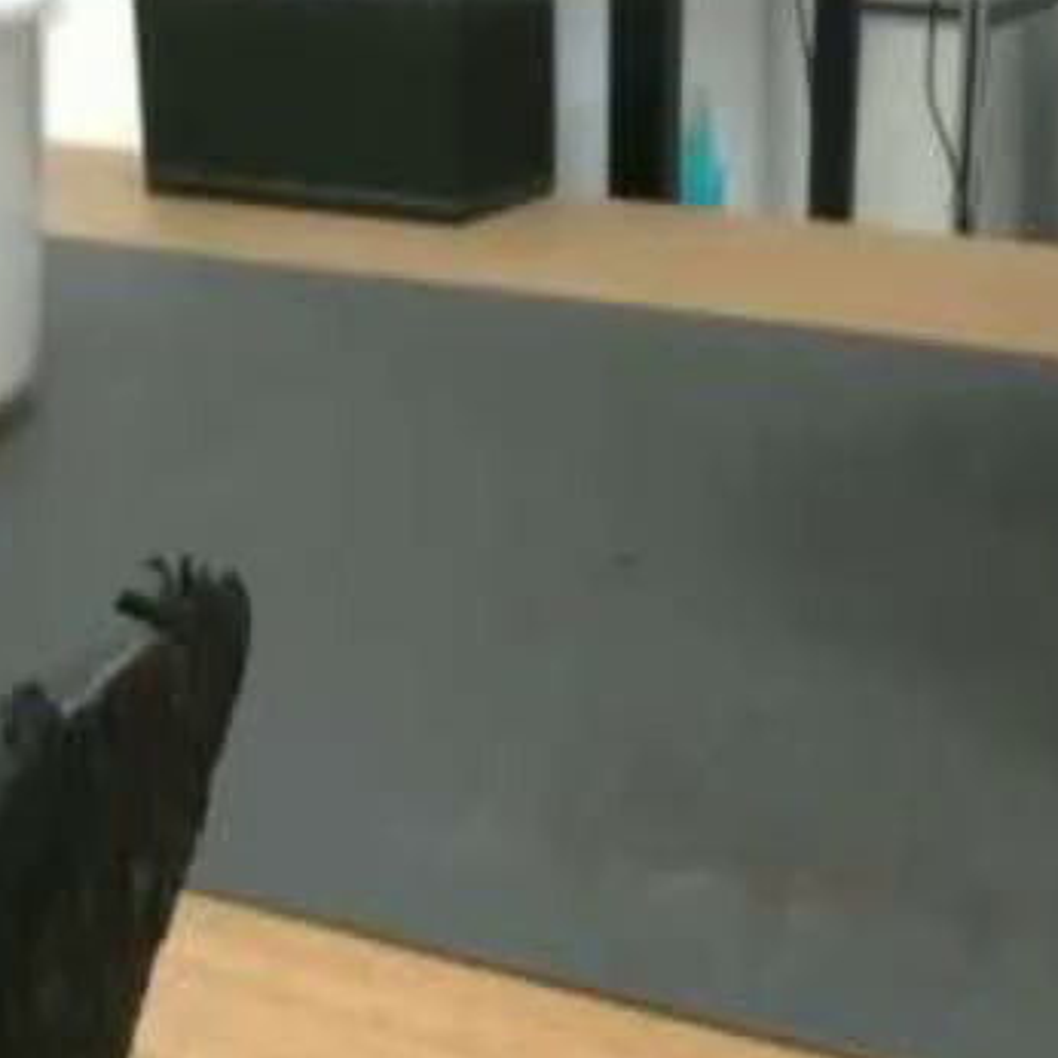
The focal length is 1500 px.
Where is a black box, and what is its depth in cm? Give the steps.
Position in the image: (322, 90)
Edges: (140, 83), (553, 99)
Span in pixels = √((553 − 140)² + (99 − 83)²) = 413 px
True span ≈ 22.8 cm
Distance from the camera = focal length × true span ÷ span in pixels = 1500 × 22.8 ÷ 413 = 82.8 cm
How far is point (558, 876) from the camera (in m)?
0.287
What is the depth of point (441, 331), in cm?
61.4
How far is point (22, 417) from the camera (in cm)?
50.3
